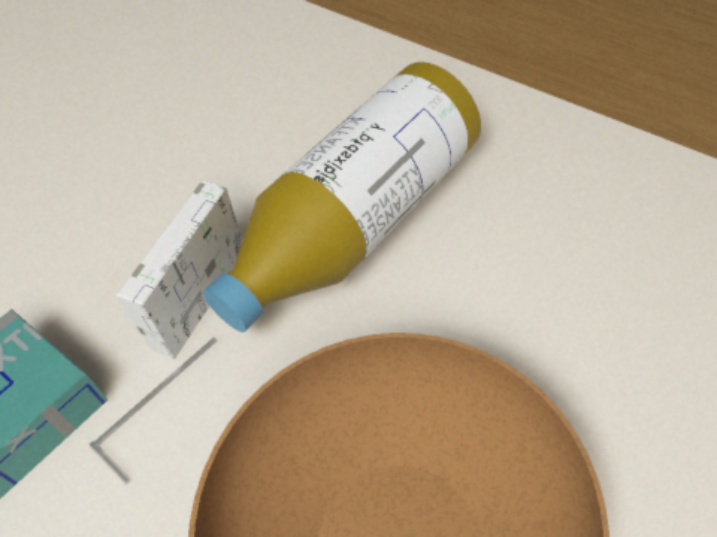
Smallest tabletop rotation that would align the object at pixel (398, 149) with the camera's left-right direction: 51 deg
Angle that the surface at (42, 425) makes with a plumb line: 0 deg
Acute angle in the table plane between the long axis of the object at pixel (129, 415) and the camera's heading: 47 deg
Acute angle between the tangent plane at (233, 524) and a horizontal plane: 54 deg
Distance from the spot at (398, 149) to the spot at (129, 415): 19.9 cm
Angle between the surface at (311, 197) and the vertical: 80 deg
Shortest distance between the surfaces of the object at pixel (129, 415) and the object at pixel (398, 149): 1.7 cm
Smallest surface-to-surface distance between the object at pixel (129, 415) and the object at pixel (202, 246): 0.6 cm
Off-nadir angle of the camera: 34 deg
